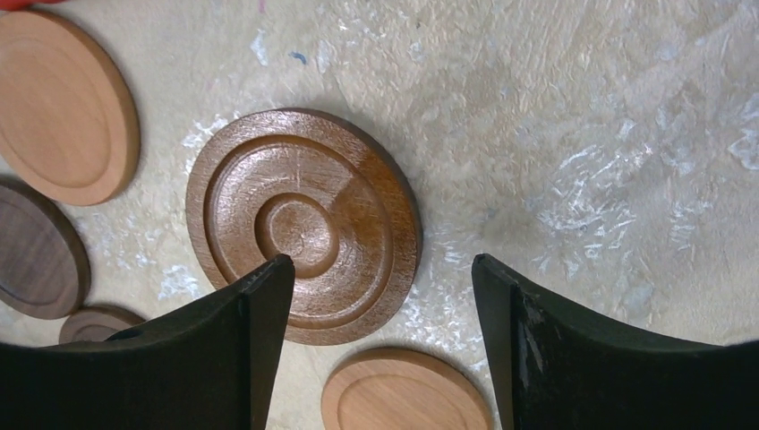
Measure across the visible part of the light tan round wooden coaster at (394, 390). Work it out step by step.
Real size: about 7.8 cm
Edge pixels: (324, 389), (475, 389)
Apparent size = 475 - 324 = 151 px
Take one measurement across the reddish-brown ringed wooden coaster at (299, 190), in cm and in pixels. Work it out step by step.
Real size: about 10.7 cm
Edge pixels: (204, 147), (406, 293)
Apparent size = sqrt((406 - 204)^2 + (293 - 147)^2) = 249 px
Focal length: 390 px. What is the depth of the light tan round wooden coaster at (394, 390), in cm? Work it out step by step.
Depth = focal length * real size / apparent size = 390 * 7.8 / 151 = 20.1 cm
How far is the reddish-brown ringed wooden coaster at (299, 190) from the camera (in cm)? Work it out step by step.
Depth = focal length * real size / apparent size = 390 * 10.7 / 249 = 16.8 cm
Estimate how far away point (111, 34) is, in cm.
16.9
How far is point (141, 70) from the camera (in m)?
0.172
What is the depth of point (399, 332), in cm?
18.8
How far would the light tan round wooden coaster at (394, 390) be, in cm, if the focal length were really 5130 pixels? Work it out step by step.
Depth = focal length * real size / apparent size = 5130 * 7.8 / 151 = 265.0 cm
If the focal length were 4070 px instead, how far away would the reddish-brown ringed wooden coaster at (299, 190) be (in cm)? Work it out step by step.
Depth = focal length * real size / apparent size = 4070 * 10.7 / 249 = 174.9 cm
